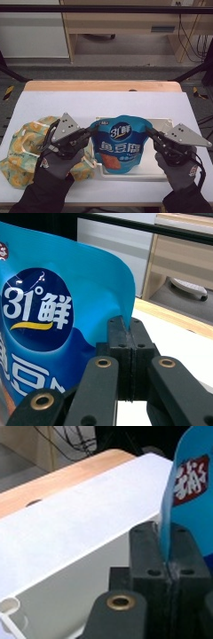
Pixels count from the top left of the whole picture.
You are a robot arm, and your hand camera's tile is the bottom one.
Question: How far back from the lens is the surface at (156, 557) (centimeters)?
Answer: 8.9 cm.

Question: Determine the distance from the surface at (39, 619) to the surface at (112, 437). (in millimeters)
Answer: 1330 mm.

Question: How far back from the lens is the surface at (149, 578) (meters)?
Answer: 0.079 m.

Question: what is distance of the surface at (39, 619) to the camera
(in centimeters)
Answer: 29.6 cm.

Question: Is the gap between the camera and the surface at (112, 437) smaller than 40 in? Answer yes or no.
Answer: No.

